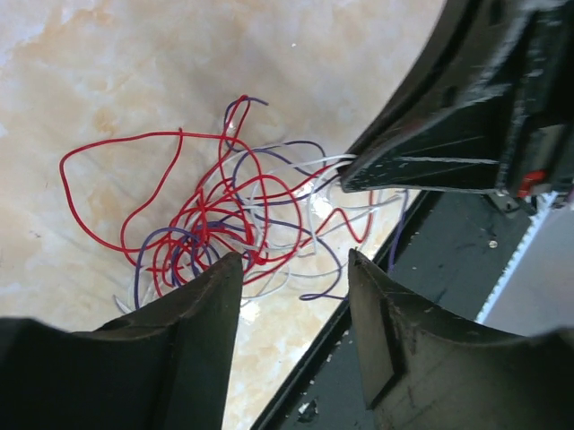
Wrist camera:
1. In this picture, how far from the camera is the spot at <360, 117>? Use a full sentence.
The distance from the camera to the spot at <360, 117> is 27.5 centimeters.
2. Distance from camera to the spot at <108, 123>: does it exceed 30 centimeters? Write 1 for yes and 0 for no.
0
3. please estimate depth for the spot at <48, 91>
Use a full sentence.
From the viewpoint of this photo, the spot at <48, 91> is 19.2 centimeters away.
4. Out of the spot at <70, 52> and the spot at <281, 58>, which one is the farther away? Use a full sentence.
As for the spot at <70, 52> and the spot at <281, 58>, the farther away is the spot at <281, 58>.
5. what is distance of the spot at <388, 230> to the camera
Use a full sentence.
The estimated depth of the spot at <388, 230> from the camera is 29.5 centimeters.
